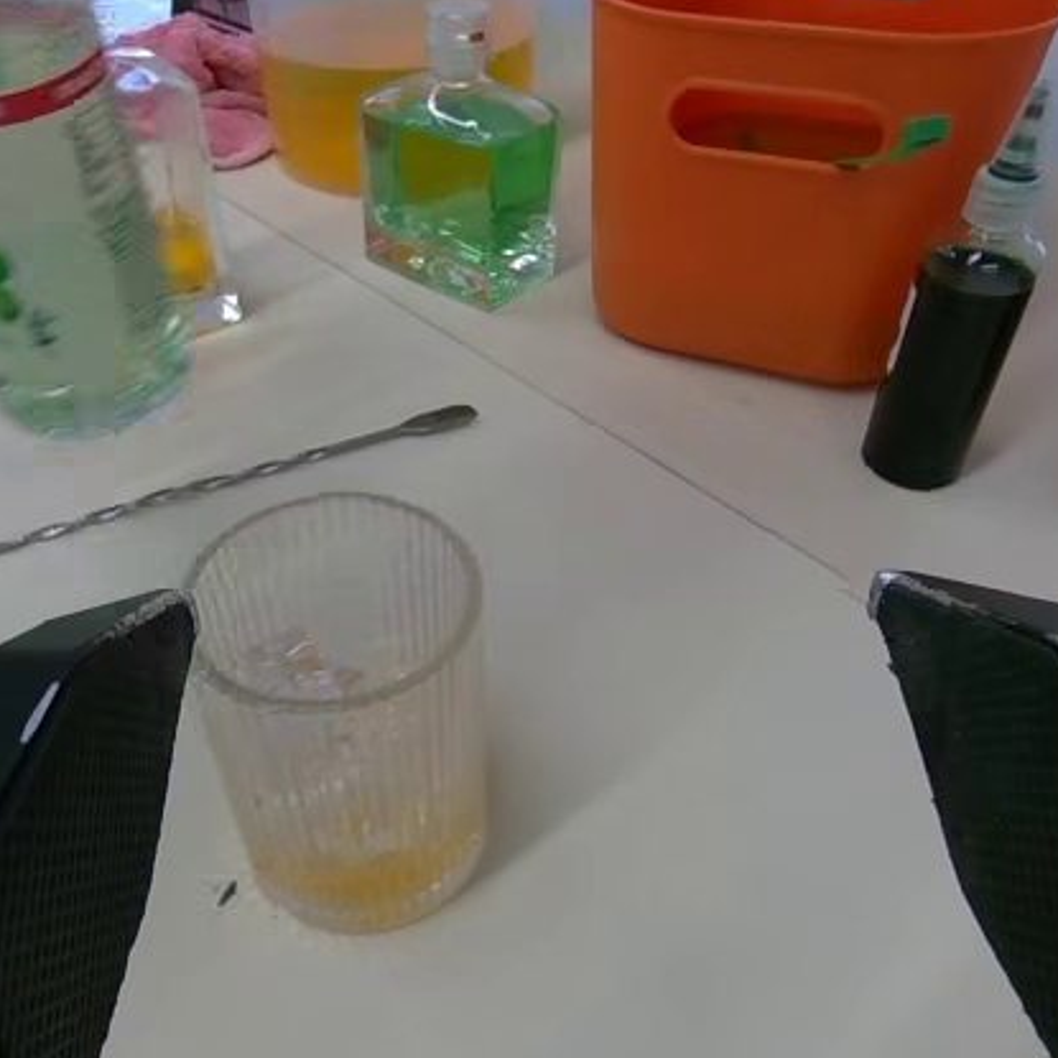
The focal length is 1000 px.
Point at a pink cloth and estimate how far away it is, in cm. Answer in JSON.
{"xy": [217, 57], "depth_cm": 64.5}
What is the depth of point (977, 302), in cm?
32.5
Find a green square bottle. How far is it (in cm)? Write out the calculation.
Position in the image: (460, 151)
Endpoints: (365, 152), (557, 152)
Apparent size = 557 - 365 = 192 px
True size ~ 9.2 cm
Distance from the camera = focal length * true size / apparent size = 1000 * 9.2 / 192 = 47.9 cm
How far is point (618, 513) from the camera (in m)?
0.37
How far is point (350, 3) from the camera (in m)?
0.54
